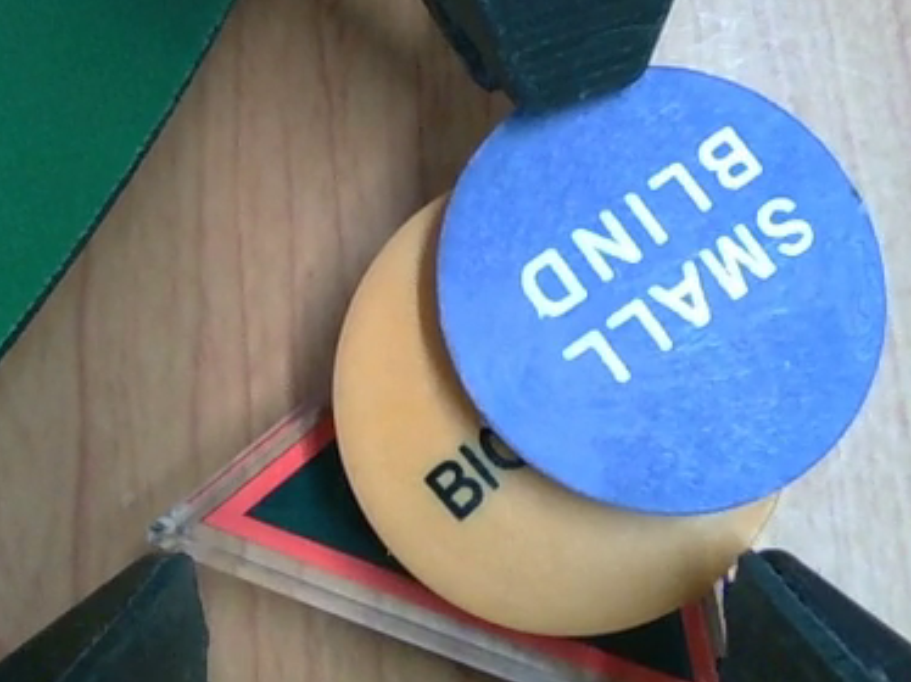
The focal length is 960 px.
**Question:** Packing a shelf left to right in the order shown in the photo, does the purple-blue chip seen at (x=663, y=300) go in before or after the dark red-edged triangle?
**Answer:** after

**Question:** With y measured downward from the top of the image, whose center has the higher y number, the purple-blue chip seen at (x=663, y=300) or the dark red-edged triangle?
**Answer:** the dark red-edged triangle

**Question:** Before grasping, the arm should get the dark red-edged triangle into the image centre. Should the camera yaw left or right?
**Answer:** left

